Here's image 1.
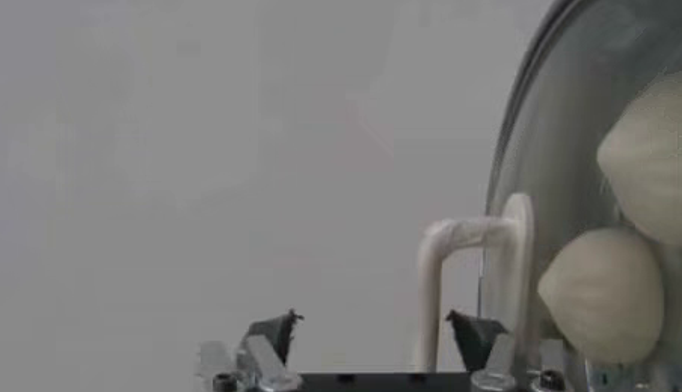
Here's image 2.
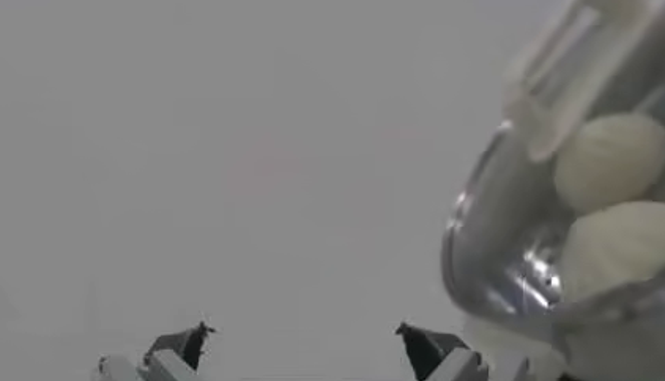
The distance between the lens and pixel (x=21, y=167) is 503 mm.
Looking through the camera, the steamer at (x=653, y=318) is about 219 mm away.
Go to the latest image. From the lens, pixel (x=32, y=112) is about 509 mm away.
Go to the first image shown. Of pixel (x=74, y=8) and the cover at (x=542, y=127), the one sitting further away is pixel (x=74, y=8).
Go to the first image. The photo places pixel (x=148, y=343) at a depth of 510 mm.
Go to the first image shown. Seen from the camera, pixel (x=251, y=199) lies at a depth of 526 mm.
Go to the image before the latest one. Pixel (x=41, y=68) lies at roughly 541 mm from the camera.
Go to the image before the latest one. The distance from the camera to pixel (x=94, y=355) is 508 mm.
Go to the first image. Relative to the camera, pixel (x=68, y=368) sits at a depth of 506 mm.
